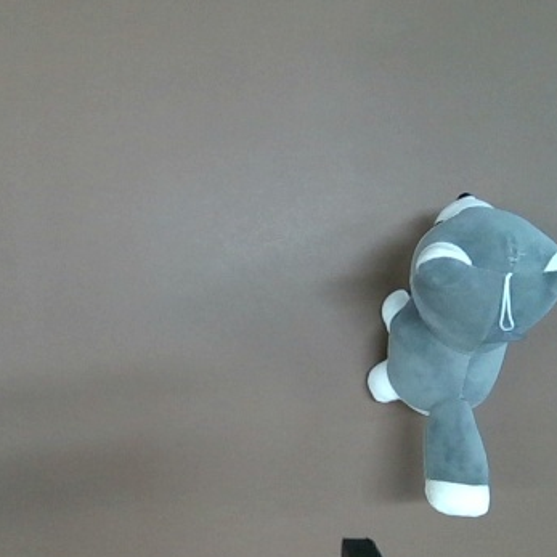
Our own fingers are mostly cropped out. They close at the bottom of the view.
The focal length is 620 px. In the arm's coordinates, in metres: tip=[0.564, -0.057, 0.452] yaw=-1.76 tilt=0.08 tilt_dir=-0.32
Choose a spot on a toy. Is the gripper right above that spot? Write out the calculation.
Toy: pixel (490, 273)
Spot straight below the gripper: (180, 365)
Error right in the picture ~ 0.242 m
Error up in the picture ~ 0.082 m
Picture right, in the arm's axes = (cos(yaw), sin(yaw)) = (cos(-1.76), sin(-1.76)) = (-0.188, -0.982)
Picture up, in the arm's axes = (-sin(yaw), cos(yaw)) = (0.982, -0.188)
Move = error right * picture right + error up * picture up = 0.242 * (-0.188, -0.982) + 0.082 * (0.982, -0.188) = (0.035, -0.253) m
Goal = tip + move = (0.564, -0.057) + (0.035, -0.253) = (0.599, -0.310) m
Distance to move = sqrt(0.035**2 + (-0.253)**2) = 0.255 m
Lined up (within 0.02 m)? 0.255 >= 0.02, so no
